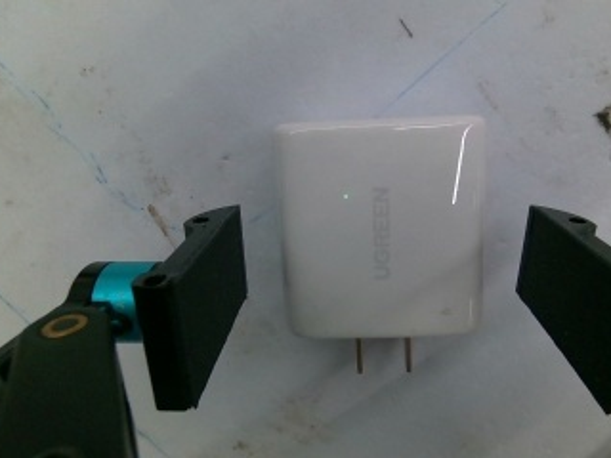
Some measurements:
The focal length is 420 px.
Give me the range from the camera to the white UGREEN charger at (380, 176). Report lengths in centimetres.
approx. 8.7 centimetres

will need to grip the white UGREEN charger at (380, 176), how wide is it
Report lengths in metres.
approx. 0.043 metres

